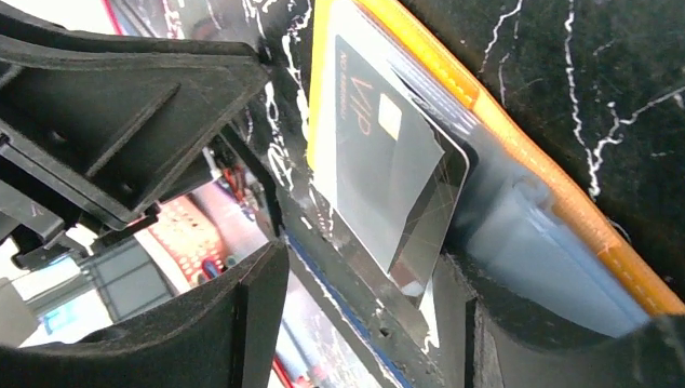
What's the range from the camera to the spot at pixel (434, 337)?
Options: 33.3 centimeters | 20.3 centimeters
20.3 centimeters
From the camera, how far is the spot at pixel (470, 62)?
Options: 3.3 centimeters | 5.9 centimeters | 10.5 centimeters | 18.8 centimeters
10.5 centimeters
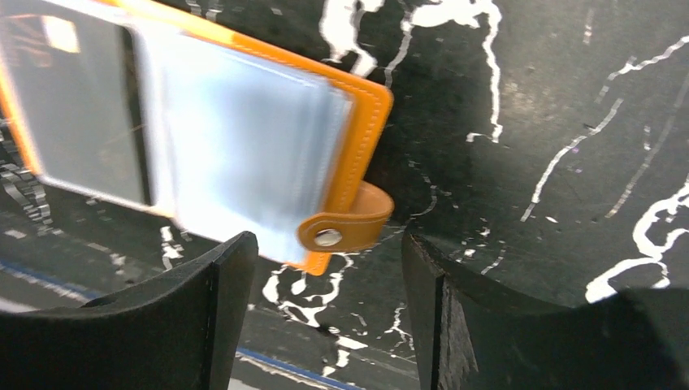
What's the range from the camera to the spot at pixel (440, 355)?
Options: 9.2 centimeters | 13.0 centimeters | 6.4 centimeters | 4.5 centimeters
9.2 centimeters
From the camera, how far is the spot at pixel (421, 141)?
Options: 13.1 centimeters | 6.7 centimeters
13.1 centimeters
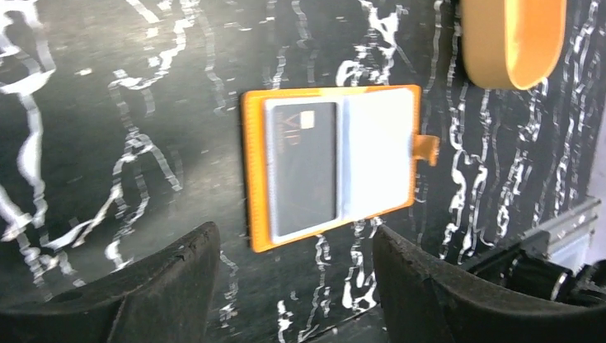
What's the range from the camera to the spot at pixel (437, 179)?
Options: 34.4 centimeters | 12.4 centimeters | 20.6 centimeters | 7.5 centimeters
34.4 centimeters
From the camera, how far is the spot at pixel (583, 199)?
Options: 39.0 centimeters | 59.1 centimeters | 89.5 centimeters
59.1 centimeters
